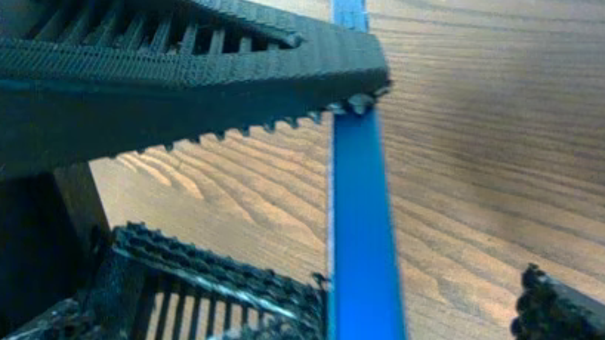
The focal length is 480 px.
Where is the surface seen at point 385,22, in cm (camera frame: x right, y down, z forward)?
(7.2, -12.9, 41.7)

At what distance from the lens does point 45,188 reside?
0.380ft

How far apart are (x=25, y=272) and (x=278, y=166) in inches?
12.15

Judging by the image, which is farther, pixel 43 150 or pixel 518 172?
pixel 518 172

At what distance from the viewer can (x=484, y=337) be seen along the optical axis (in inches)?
10.28

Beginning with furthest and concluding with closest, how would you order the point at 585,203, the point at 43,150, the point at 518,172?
the point at 518,172 → the point at 585,203 → the point at 43,150

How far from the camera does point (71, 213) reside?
4.95 inches

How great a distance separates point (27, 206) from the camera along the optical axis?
0.11m

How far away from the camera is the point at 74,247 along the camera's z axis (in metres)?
0.13

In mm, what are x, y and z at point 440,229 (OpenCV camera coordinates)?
(85, 37, 302)

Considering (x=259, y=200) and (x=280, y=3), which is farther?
(x=280, y=3)

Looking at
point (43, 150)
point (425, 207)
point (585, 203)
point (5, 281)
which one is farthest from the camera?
point (425, 207)

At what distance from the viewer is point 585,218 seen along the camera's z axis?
260mm

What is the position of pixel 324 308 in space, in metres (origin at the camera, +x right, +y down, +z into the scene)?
(0.006, 0.038, 0.135)

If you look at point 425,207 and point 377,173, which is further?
point 425,207

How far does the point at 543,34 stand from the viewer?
32.4 cm

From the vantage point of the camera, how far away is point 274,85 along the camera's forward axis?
68 mm

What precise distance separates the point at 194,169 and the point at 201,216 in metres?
0.06

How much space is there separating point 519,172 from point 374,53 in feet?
0.80

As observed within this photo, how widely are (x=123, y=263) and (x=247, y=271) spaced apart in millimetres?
39

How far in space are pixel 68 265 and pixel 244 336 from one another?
54mm

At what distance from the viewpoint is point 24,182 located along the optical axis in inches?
4.28

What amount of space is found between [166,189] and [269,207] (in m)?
0.15
